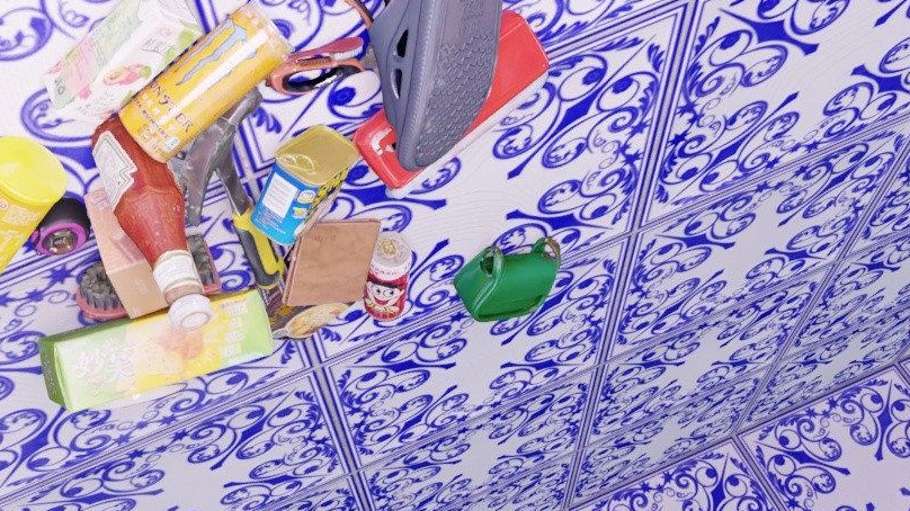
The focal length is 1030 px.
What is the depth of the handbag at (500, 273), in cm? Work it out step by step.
Edges: (453, 284), (560, 265)
True span: about 14.6 cm
Span in pixels = sqrt((560 - 453)^2 + (284 - 265)^2) = 109 px
Distance = focal length * true span / span in pixels = 1030 * 14.6 / 109 = 138.0 cm
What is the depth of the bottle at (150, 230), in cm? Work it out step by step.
Edges: (106, 120), (206, 322)
True span: about 18.7 cm
Span in pixels = sqrt((206 - 106)^2 + (322 - 120)^2) = 225 px
Distance = focal length * true span / span in pixels = 1030 * 18.7 / 225 = 85.6 cm
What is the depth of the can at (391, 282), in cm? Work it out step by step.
Edges: (395, 232), (380, 322)
True span: about 11.2 cm
Span in pixels = sqrt((395 - 380)^2 + (322 - 232)^2) = 91 px
Distance = focal length * true span / span in pixels = 1030 * 11.2 / 91 = 126.8 cm
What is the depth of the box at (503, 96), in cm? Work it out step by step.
Edges: (372, 171), (538, 38)
True span: about 20.8 cm
Span in pixels = sqrt((538 - 372)^2 + (171 - 38)^2) = 213 px
Distance = focal length * true span / span in pixels = 1030 * 20.8 / 213 = 100.6 cm
